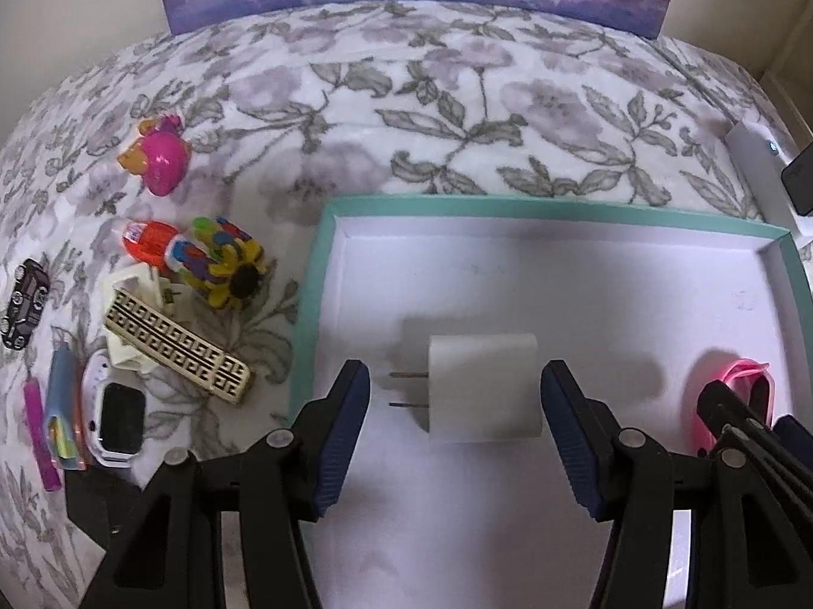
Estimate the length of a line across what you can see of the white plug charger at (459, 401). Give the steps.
Actual size ~ 3.9 cm
Endpoints: (458, 334), (461, 443)
Size in the image = sqrt((461 - 458)**2 + (443 - 334)**2) = 109 px
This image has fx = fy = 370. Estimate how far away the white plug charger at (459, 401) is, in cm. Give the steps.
Depth = focal length * actual size / size in the image = 370 * 3.9 / 109 = 13.2 cm
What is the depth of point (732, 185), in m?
0.222
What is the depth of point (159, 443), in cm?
12.9
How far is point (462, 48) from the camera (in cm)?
25.2
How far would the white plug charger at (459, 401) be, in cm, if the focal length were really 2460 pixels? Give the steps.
Depth = focal length * actual size / size in the image = 2460 * 3.9 / 109 = 88.0 cm
